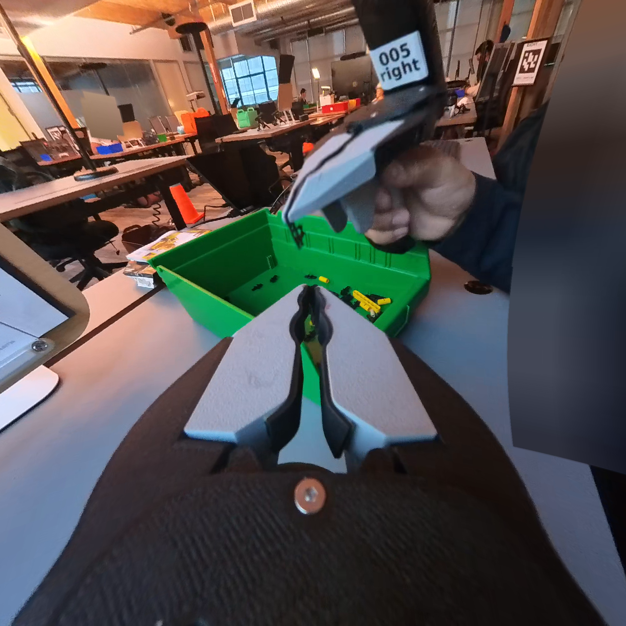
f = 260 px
| farther one between the green bin at (x=203, y=247) and the spot at pixel (x=113, y=224) | the spot at pixel (x=113, y=224) |
| the spot at pixel (x=511, y=38) camera range | 4.77 metres |
| the spot at pixel (x=105, y=65) depth (from camera) | 4.72 metres |
| the spot at pixel (x=538, y=69) camera distance | 2.25 metres |
| distance camera to the spot at pixel (x=289, y=71) | 2.74 metres |
| the spot at pixel (x=33, y=337) range from camera | 0.28 metres |
| the spot at pixel (x=502, y=220) z distance from camera | 0.28 metres |
